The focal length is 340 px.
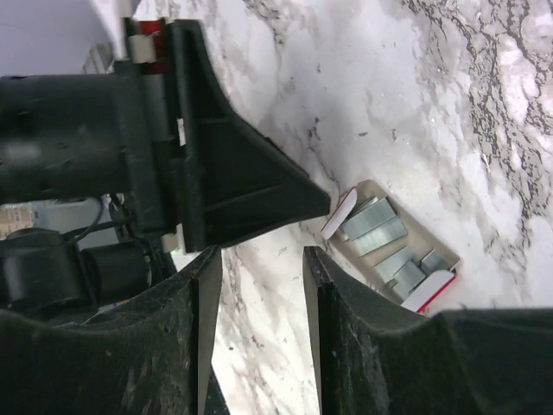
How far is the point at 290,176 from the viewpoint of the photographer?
18.2 cm

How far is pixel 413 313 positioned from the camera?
0.244 feet

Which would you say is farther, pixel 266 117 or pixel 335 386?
pixel 266 117

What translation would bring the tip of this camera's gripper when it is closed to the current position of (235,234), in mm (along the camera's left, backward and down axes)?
(15, -27, -5)

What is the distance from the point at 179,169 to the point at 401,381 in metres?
0.121

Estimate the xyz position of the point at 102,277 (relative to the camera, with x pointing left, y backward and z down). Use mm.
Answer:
(170, -327, 66)

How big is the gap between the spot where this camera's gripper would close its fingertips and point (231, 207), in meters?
0.036

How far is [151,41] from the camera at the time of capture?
125mm

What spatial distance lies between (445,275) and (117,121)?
17.7cm

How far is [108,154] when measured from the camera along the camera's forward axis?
14.1cm

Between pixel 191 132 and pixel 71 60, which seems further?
pixel 71 60

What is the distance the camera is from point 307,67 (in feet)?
0.754

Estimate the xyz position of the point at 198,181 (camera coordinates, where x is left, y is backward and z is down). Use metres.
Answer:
(0.035, -0.151, -0.012)

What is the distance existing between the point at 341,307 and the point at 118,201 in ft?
1.288

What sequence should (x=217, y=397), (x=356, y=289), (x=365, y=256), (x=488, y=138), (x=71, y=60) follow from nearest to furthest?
(x=356, y=289)
(x=488, y=138)
(x=365, y=256)
(x=217, y=397)
(x=71, y=60)

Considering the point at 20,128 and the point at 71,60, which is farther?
the point at 71,60

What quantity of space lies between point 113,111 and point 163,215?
4.8cm

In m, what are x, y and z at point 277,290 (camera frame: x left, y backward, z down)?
(0.000, -0.265, 0.064)

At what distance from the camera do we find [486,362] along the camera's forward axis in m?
0.031

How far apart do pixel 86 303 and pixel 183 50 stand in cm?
26.4

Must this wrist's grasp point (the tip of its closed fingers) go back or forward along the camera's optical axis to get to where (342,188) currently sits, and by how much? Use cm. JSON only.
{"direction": "forward", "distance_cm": 7.1}

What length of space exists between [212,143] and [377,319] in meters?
0.113

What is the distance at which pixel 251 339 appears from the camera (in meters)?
0.290

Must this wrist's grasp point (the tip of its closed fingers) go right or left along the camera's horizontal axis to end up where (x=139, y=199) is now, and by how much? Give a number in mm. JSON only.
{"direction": "left", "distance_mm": 52}

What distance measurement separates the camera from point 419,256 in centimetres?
19.1

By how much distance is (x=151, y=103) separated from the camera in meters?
0.137

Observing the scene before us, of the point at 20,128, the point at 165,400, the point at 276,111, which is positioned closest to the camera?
the point at 165,400
